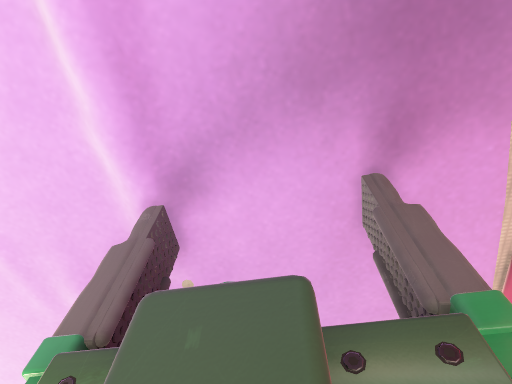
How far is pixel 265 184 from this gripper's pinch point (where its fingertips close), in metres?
0.021

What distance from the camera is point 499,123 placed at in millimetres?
153

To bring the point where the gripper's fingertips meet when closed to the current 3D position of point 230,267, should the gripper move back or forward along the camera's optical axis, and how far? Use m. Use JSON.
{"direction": "forward", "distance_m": 0.044}

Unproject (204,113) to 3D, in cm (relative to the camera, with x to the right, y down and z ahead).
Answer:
(-2.5, -3.8, 15.4)

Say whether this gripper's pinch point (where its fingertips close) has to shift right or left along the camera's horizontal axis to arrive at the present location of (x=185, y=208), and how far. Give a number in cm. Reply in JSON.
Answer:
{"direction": "left", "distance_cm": 4.4}

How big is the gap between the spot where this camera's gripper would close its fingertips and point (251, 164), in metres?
0.028

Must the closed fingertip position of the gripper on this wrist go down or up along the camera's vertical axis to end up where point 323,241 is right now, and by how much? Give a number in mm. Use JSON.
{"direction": "down", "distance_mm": 19}

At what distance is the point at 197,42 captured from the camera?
5.44 inches

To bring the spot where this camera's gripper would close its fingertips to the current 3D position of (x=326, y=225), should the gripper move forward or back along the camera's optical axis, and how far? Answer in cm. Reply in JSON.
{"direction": "forward", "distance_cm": 2.7}

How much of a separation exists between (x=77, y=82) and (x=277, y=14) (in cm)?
9.1

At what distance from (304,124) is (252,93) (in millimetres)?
29

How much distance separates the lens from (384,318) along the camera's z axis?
0.223 m

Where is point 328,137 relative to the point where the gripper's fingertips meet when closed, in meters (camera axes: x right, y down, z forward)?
(0.032, -0.038, 0.001)

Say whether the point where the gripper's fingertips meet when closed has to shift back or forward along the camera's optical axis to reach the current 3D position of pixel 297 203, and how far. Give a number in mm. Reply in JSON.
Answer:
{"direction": "forward", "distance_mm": 20}

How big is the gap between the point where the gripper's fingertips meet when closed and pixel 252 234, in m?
0.035

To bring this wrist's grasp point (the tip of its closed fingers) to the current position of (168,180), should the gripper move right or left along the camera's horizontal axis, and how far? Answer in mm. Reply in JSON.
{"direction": "left", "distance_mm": 50}

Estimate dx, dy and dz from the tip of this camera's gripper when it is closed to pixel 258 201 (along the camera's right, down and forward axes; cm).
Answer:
(-0.3, -0.6, 2.0)

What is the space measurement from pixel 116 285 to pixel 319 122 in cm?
11.3

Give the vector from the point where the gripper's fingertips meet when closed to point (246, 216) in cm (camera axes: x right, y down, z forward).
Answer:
(-0.9, 0.3, 2.5)

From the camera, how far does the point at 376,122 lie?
0.507ft
